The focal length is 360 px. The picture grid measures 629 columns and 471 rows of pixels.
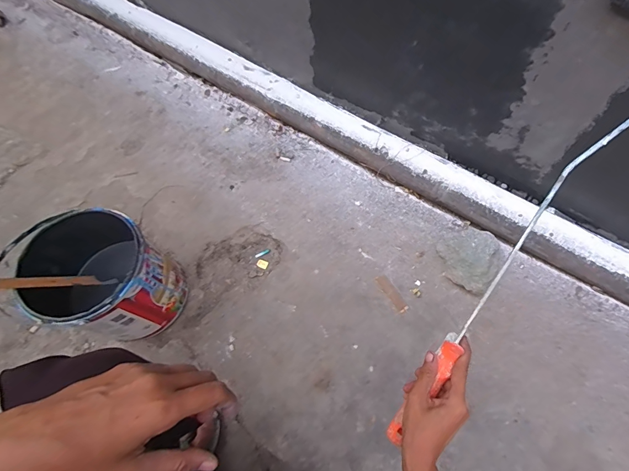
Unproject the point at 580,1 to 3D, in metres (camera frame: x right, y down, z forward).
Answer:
(0.317, -0.280, 0.395)

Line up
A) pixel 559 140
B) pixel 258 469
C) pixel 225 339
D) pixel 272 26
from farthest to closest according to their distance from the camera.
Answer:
pixel 272 26, pixel 225 339, pixel 258 469, pixel 559 140

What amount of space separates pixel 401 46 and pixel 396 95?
9.9 centimetres

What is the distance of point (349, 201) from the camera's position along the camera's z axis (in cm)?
80.1

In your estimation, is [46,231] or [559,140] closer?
[559,140]

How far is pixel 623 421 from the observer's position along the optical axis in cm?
57.7

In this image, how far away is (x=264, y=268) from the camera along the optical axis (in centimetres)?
77.3

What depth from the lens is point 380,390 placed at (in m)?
0.64

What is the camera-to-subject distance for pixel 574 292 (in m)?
0.67

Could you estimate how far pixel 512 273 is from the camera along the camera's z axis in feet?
2.29

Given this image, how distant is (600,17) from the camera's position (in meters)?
0.40

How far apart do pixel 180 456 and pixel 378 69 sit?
0.66 meters

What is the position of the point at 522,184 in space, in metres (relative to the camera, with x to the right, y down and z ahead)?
(0.422, -0.103, 0.683)

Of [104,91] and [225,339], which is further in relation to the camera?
[104,91]

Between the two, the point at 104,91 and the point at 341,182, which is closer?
the point at 341,182

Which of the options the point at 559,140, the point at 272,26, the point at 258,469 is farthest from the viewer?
the point at 272,26

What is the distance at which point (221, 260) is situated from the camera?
0.79 meters

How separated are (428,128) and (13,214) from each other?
902 mm

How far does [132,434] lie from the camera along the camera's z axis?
257mm

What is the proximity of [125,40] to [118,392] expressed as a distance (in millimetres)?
1036

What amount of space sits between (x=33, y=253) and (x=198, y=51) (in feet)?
1.91

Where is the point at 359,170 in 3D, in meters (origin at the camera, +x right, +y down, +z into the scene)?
(0.109, -0.154, 0.835)

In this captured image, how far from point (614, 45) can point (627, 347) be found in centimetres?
54.6
